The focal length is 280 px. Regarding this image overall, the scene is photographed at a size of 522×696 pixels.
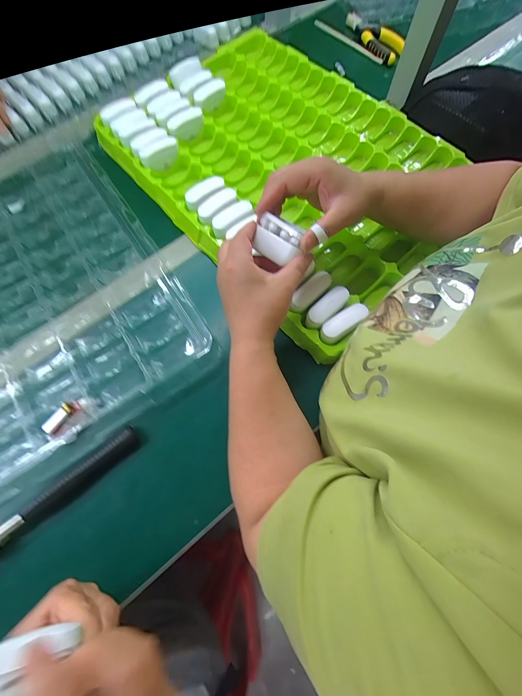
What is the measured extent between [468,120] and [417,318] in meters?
0.391

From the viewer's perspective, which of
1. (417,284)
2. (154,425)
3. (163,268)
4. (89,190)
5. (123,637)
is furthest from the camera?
(89,190)

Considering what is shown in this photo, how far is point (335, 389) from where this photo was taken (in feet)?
0.849

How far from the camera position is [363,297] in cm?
39.1

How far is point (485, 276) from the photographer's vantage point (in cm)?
22.9

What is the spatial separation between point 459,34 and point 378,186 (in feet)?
2.095

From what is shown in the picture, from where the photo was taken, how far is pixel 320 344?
343 mm

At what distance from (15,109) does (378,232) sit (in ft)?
2.096

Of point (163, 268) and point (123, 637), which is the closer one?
point (123, 637)

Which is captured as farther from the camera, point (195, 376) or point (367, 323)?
point (195, 376)

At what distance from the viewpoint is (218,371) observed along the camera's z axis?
0.362 meters

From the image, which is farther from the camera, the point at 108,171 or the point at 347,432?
the point at 108,171

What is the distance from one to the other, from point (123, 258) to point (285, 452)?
35.1 centimetres

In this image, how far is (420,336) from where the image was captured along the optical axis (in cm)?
23.7

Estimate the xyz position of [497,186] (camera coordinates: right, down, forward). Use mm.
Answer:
(277, -190, 327)

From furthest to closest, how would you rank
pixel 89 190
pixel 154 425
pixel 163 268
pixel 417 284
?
1. pixel 89 190
2. pixel 163 268
3. pixel 154 425
4. pixel 417 284

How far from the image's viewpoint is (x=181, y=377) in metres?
0.353

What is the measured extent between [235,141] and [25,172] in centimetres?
34.0

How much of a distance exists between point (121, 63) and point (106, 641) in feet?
2.578

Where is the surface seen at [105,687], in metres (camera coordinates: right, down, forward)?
(-0.073, 0.159, 0.131)

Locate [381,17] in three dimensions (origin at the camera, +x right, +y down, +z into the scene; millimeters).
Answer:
(237, -649, 548)

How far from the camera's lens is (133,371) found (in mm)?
349

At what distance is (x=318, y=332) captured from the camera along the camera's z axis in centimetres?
34.7
